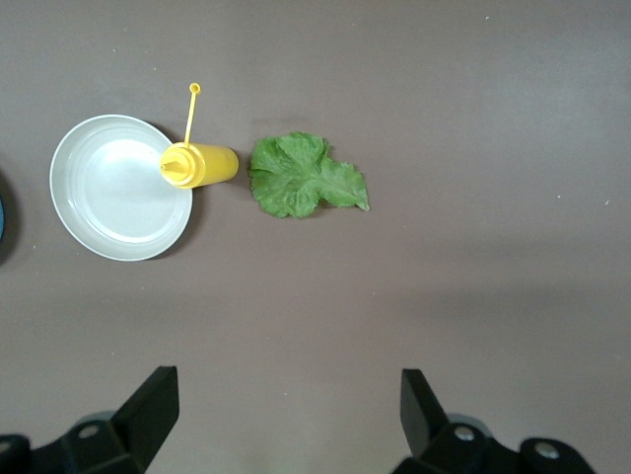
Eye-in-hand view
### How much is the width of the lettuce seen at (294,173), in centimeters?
13.9 cm

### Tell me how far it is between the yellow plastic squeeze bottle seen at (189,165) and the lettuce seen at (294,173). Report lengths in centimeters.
16.5 cm

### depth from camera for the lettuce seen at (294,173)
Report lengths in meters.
0.508 m

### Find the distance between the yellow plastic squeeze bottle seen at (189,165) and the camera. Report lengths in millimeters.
374 mm

